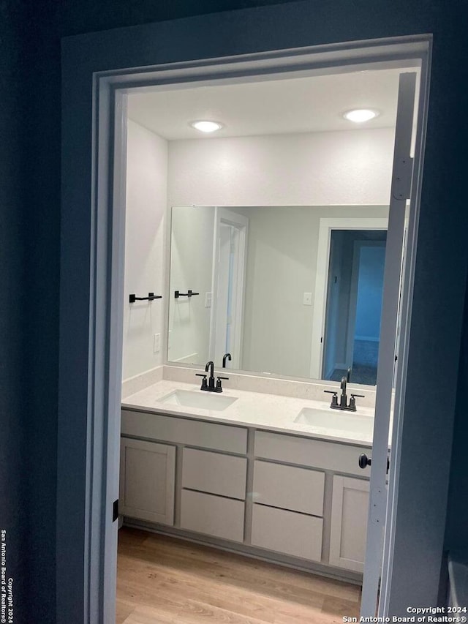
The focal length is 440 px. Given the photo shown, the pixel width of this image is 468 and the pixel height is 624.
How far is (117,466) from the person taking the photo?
1238 millimetres

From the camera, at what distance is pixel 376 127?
95.0 inches

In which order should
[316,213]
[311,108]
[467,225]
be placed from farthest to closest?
[316,213] → [311,108] → [467,225]

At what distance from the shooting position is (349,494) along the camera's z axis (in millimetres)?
2145

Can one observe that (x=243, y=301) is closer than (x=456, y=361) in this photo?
No

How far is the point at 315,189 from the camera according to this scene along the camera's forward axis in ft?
8.52

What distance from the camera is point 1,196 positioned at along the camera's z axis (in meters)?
1.05

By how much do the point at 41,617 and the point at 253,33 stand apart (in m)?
1.55

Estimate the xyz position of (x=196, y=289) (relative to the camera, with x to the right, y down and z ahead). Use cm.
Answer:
(-26, -15, 299)

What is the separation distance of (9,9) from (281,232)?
188 cm

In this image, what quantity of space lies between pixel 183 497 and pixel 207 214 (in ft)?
5.65

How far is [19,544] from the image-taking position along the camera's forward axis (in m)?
1.17

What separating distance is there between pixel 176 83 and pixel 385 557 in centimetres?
119

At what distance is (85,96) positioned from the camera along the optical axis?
106 centimetres

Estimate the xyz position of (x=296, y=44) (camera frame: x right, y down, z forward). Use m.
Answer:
(0.13, -0.55, 0.91)

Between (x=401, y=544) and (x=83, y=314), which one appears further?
(x=83, y=314)

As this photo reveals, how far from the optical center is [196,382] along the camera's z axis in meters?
2.94

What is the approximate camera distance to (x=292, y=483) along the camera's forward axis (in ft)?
7.34

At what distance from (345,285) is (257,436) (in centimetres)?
101

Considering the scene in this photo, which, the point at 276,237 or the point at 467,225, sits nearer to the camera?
the point at 467,225

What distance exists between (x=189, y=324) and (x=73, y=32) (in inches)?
81.6

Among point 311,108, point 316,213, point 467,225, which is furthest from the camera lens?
point 316,213

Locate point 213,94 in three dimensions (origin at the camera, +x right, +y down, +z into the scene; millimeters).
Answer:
(-94, -1019, 2064)
